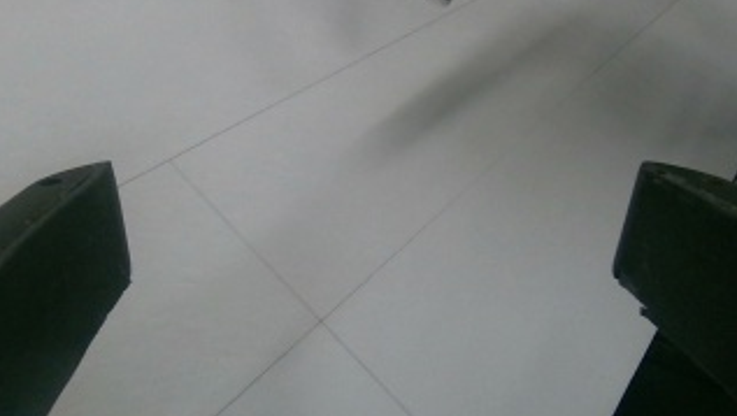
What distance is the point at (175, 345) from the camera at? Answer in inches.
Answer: Its depth is about 6.6 in.
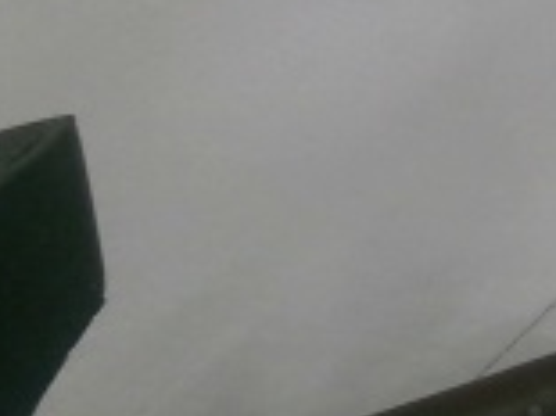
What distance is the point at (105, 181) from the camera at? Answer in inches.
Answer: Its depth is about 6.9 in.
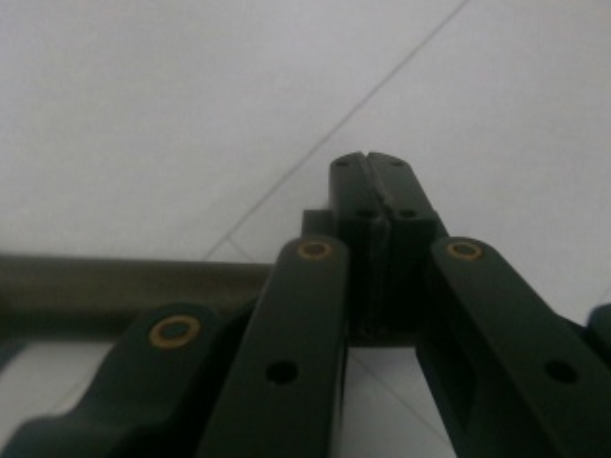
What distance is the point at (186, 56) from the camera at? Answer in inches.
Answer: Its depth is about 4.4 in.
